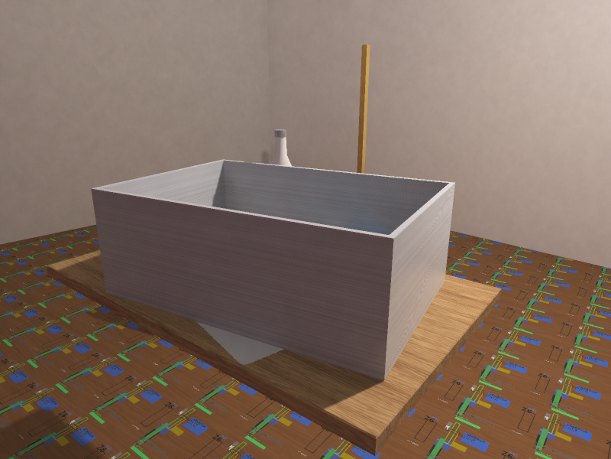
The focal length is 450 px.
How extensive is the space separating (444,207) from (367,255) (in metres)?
0.321

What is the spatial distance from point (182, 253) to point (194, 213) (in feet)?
0.279

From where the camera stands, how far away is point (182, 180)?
106.1 cm

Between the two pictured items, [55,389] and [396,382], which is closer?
[396,382]

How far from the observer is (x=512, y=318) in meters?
2.570

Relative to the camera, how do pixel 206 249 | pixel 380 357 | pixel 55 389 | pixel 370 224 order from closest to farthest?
1. pixel 380 357
2. pixel 206 249
3. pixel 370 224
4. pixel 55 389

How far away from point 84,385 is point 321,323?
68.21 inches

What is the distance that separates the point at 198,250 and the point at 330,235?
0.840 ft

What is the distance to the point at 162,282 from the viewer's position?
32.94 inches

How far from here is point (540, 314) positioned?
8.603ft

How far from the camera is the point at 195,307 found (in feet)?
2.660

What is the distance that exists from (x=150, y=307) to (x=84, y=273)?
0.259 metres

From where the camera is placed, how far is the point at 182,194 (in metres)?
1.068

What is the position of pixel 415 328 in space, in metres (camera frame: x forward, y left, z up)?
(0.798, -0.196, -0.175)

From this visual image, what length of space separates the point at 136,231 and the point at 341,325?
0.425 meters

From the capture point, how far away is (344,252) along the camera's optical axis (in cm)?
63.2

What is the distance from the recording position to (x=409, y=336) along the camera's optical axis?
0.763 metres

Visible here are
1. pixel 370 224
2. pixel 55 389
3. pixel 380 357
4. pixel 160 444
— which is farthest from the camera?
pixel 55 389

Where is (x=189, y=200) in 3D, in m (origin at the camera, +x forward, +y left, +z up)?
(1.092, 0.282, 0.071)

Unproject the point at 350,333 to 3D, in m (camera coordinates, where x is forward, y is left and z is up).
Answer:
(0.663, -0.067, -0.152)

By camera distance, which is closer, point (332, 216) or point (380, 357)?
point (380, 357)

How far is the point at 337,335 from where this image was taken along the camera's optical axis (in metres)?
0.675
